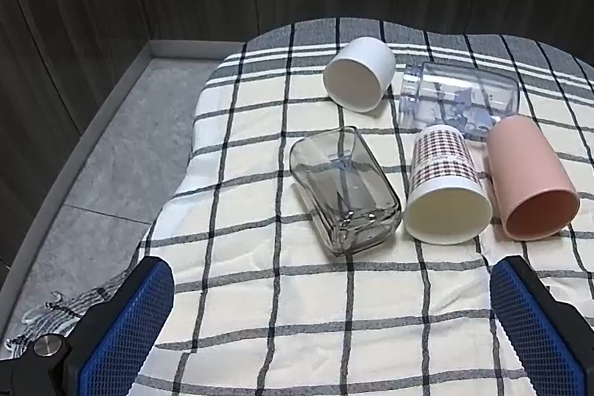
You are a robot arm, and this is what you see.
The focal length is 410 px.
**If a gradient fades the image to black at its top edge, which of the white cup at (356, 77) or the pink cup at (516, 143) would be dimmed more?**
The white cup

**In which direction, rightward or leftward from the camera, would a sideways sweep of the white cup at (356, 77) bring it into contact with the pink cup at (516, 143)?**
Rightward

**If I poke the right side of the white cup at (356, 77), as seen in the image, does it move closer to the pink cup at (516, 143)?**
No

